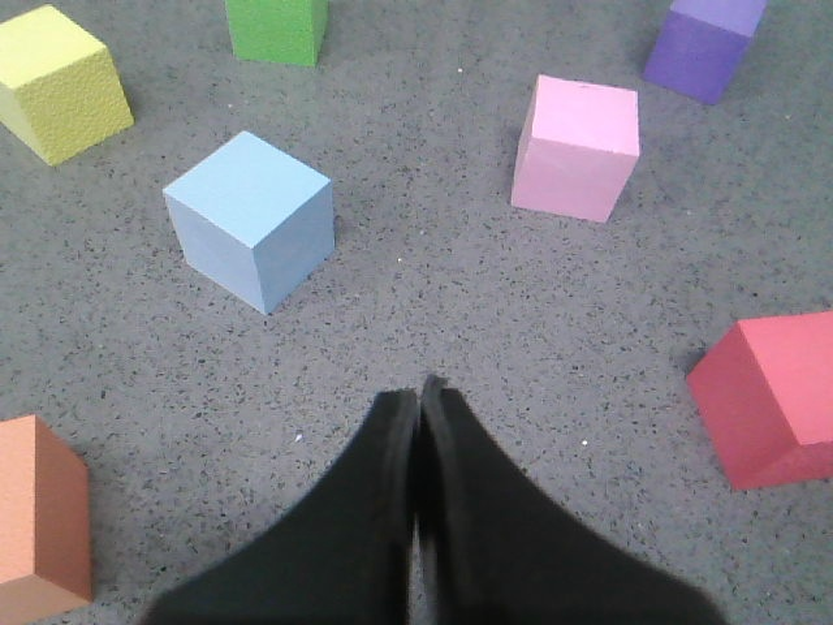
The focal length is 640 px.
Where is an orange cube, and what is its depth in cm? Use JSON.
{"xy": [44, 487], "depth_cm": 24.0}
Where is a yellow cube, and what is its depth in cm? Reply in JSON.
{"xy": [61, 97], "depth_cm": 37.7}
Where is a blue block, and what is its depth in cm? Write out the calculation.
Location: (250, 211)
Edges: (200, 162), (310, 273)
Size in pixels = √((310 - 200)² + (273 - 162)²) = 156 px
Physical size ≈ 8.3 cm
Distance from the camera = focal length × physical size / size in pixels = 640 × 8.3 / 156 = 34.1 cm
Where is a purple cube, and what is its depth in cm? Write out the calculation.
Location: (704, 39)
Edges: (664, 22), (742, 55)
Size in pixels = √((742 - 664)² + (55 - 22)²) = 85 px
Physical size ≈ 5.9 cm
Distance from the camera = focal length × physical size / size in pixels = 640 × 5.9 / 85 = 44.4 cm
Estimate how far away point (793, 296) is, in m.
0.387
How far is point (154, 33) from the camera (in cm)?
48.8
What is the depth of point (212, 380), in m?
0.326
